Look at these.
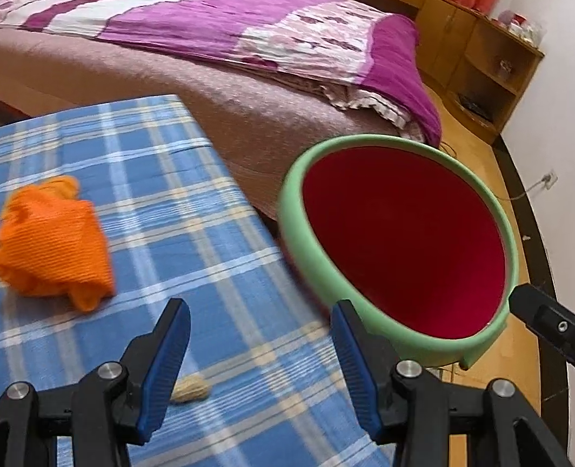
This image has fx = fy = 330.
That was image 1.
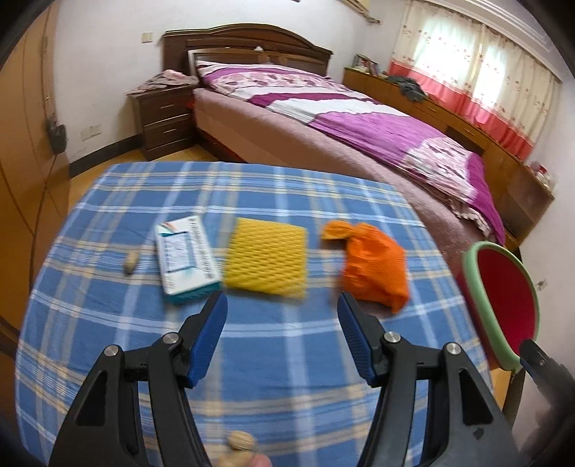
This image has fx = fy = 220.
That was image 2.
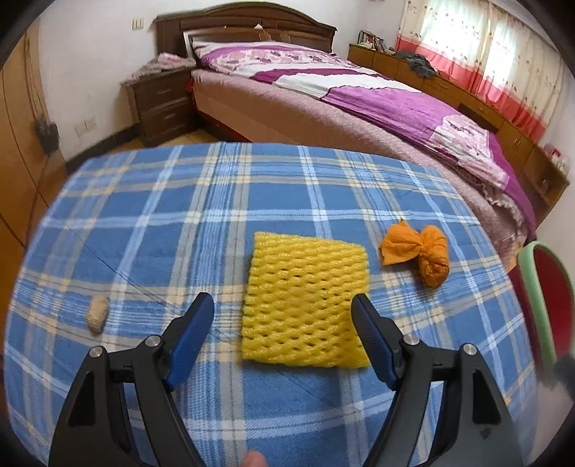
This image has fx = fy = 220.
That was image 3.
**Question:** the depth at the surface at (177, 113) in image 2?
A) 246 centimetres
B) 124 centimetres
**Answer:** B)

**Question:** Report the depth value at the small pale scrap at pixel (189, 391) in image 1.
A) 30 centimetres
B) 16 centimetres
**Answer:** B)

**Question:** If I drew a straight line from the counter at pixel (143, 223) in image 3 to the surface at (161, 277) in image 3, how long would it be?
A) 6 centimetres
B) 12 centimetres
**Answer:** A)

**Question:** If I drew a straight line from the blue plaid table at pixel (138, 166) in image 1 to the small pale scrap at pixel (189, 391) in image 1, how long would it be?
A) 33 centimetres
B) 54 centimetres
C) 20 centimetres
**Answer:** C)

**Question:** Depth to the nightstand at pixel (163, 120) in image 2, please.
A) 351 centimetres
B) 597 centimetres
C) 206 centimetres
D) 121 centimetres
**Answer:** D)

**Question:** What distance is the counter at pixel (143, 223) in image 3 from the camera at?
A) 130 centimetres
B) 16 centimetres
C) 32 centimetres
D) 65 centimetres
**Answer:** B)

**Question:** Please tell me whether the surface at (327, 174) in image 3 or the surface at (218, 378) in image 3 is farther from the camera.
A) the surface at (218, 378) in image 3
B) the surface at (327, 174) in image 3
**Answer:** B)

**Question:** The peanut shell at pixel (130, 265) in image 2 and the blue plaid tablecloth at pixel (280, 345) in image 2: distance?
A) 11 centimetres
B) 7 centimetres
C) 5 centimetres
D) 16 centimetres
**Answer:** D)

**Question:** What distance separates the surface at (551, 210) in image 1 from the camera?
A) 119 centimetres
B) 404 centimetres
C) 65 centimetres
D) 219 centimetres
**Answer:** A)

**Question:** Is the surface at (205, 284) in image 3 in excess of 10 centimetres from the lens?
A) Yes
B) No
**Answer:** A)

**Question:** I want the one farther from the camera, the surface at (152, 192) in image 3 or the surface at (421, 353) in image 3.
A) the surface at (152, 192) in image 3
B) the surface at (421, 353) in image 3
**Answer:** A)

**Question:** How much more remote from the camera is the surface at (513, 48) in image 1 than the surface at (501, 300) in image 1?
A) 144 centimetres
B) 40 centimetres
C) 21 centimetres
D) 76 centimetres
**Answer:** A)

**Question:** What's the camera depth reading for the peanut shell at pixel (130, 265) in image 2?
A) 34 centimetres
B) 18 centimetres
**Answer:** B)

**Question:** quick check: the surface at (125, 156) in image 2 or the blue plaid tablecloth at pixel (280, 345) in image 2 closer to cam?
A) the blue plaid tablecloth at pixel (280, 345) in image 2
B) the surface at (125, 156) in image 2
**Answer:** A)

